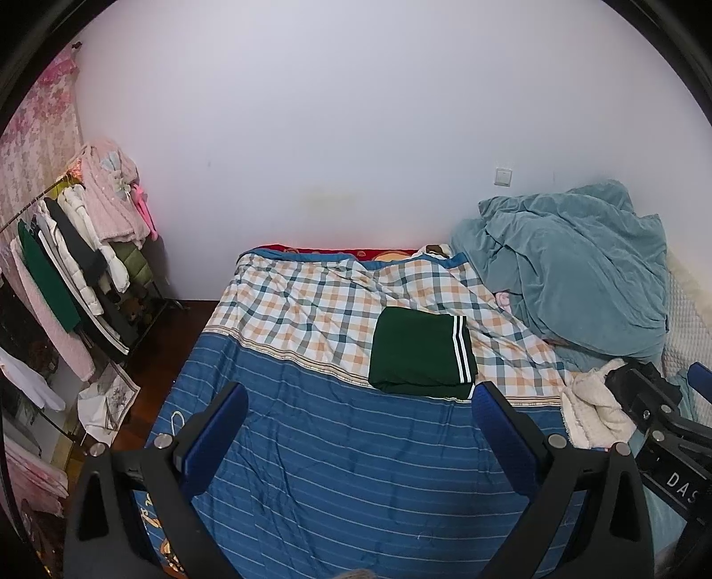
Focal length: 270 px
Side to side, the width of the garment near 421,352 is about 32.3 centimetres.
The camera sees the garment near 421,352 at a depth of 80.0 centimetres.
